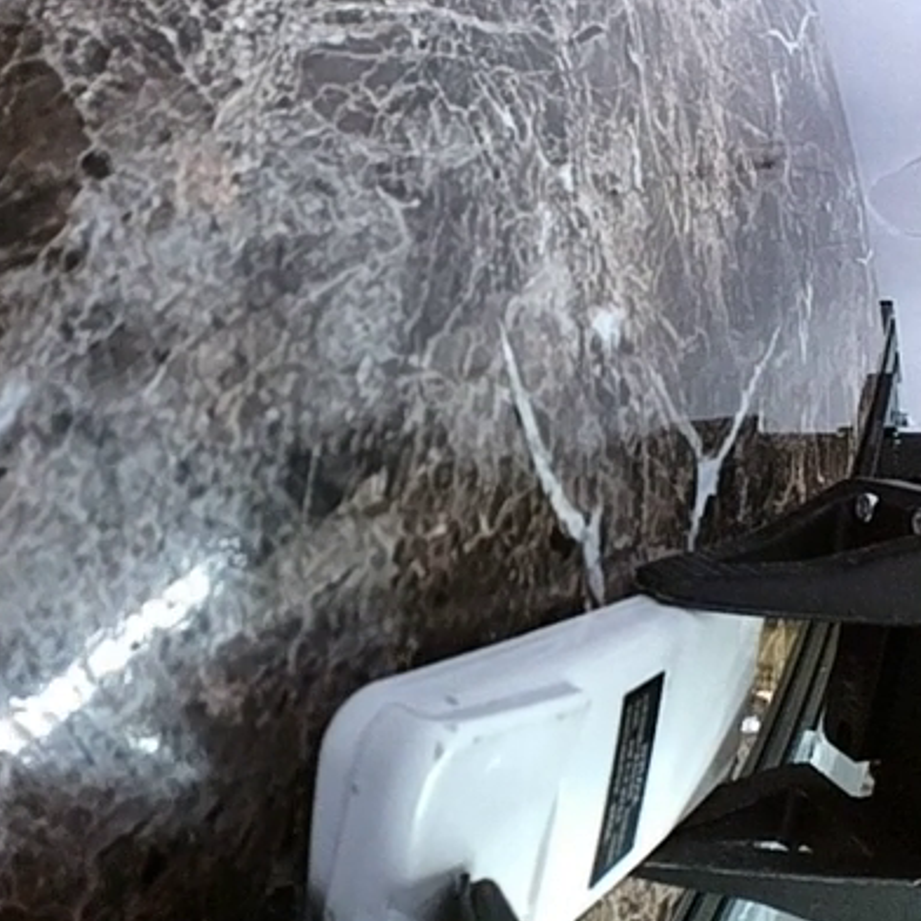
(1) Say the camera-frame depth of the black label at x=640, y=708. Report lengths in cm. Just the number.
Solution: 12.3
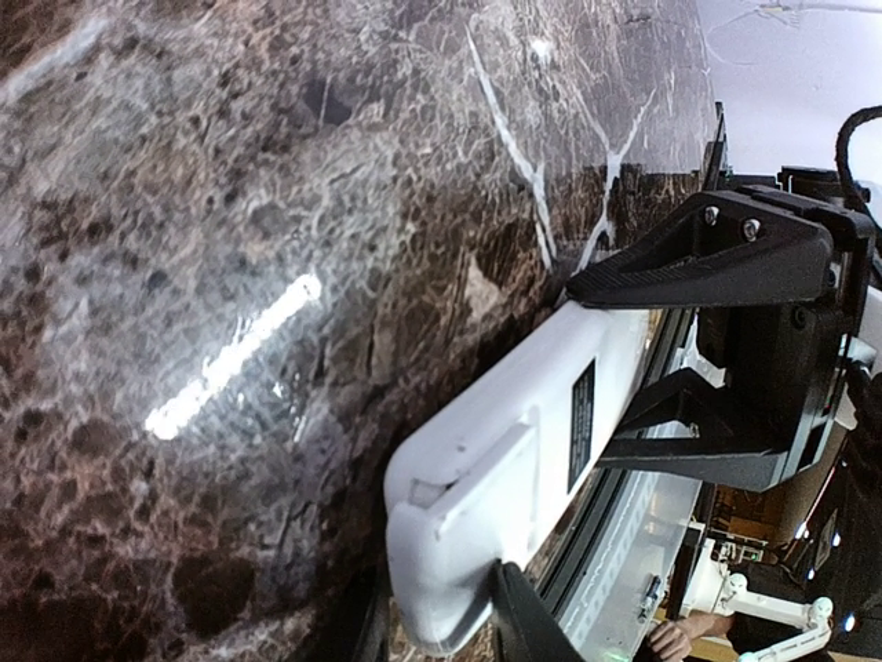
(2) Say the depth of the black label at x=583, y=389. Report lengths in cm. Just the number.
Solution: 11.5
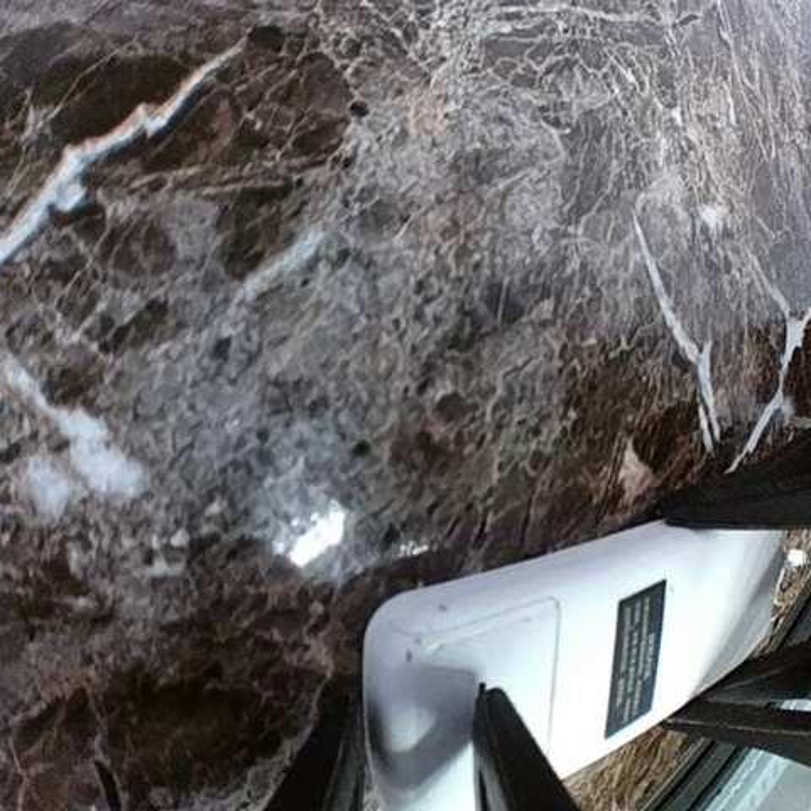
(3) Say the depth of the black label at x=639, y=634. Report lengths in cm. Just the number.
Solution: 11.2
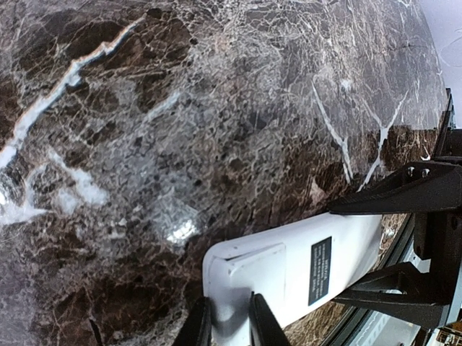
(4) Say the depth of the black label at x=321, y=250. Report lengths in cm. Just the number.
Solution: 11.4
